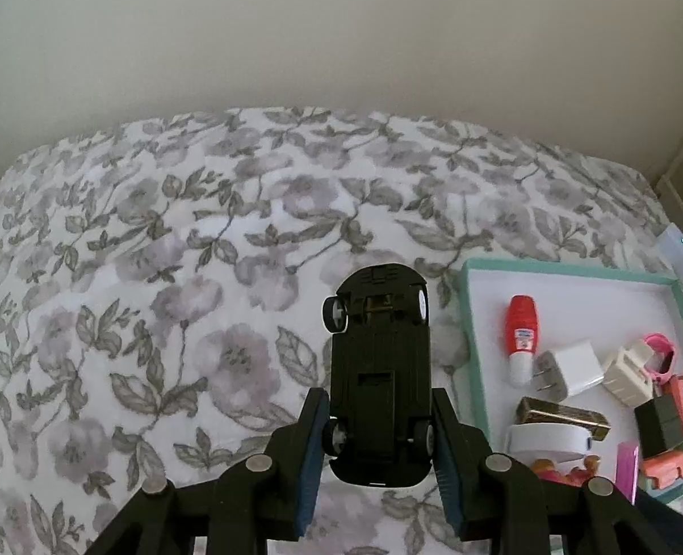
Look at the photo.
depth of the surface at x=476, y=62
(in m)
Roughly 0.400 metres.
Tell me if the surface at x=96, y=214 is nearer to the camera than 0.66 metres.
Yes.
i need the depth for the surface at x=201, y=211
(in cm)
Roughly 33.9 centimetres.
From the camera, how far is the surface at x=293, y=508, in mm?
Roughly 64 millimetres.
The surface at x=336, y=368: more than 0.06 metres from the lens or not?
Yes.
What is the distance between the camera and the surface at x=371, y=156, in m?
Roughly 0.388 metres.
